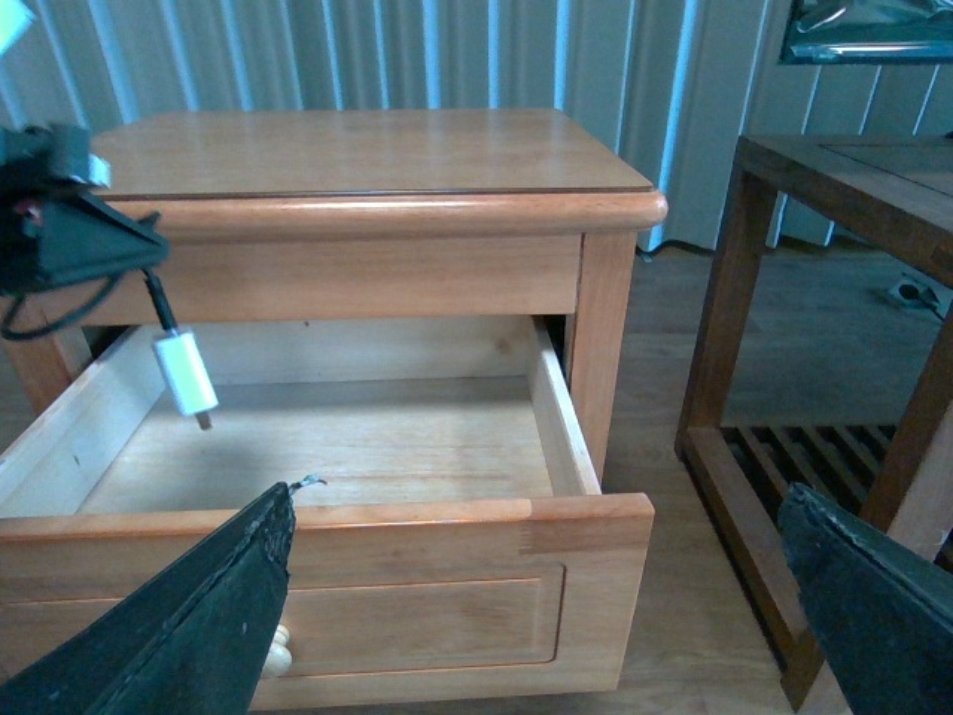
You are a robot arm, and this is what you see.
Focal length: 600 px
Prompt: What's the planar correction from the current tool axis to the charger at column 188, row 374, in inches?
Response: Move the gripper 6.1 in left and 3.3 in down.

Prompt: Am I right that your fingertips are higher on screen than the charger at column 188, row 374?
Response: No.

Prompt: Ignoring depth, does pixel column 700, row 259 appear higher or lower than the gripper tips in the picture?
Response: Pixel column 700, row 259 is higher in the picture.

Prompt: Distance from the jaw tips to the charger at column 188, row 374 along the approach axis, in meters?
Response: Roughly 0.180 m ahead of the tips.

